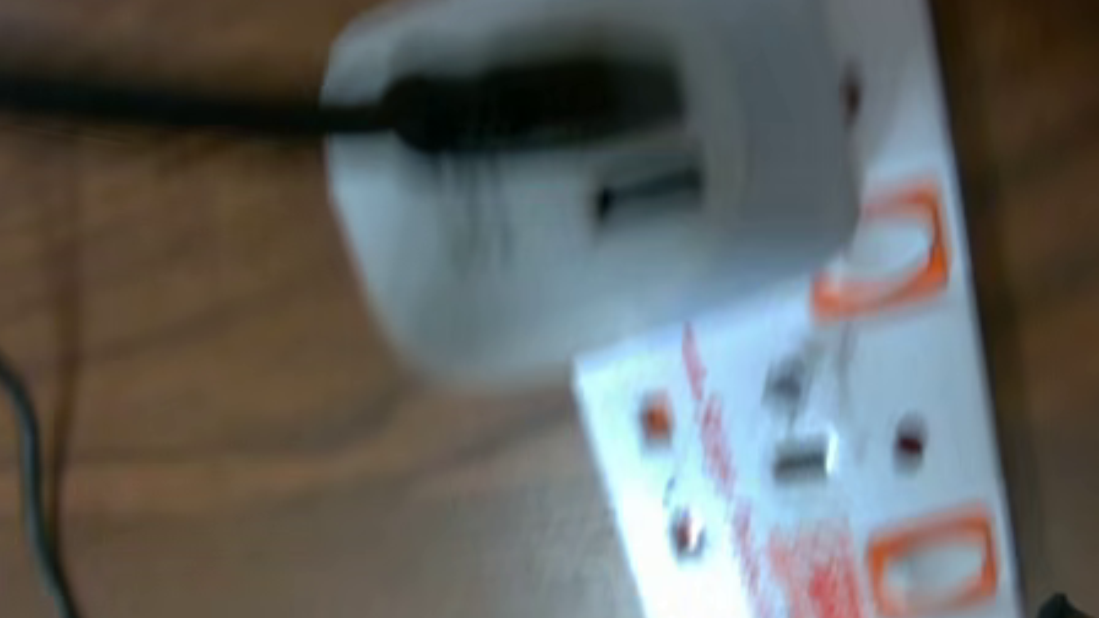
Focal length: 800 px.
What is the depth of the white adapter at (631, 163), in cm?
9.9
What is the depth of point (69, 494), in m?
0.23
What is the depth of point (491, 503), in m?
0.18
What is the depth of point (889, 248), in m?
0.12
